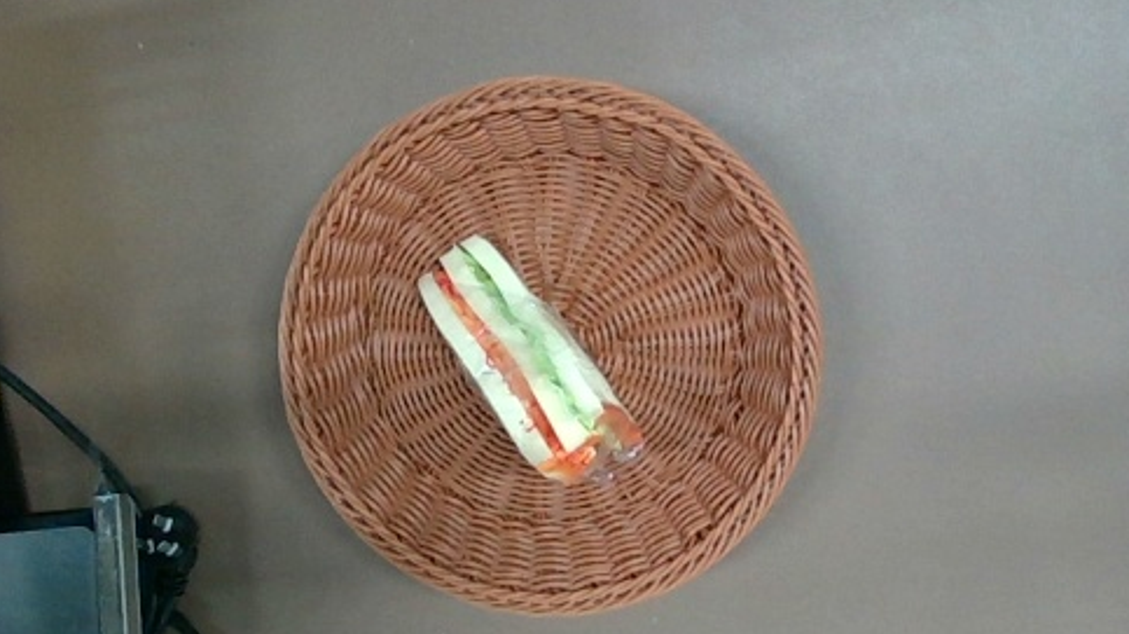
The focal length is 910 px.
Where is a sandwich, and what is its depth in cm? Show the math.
Location: (522, 356)
Edge pixels: (482, 392), (569, 333)
Span in the image = √((569 − 482)² + (392 − 333)²) = 105 px
Real span ≈ 5.2 cm
Depth = focal length × real span / span in the image = 910 × 5.2 / 105 = 45.1 cm
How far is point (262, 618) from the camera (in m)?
0.57
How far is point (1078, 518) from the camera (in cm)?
54.8
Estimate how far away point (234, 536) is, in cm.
56.3
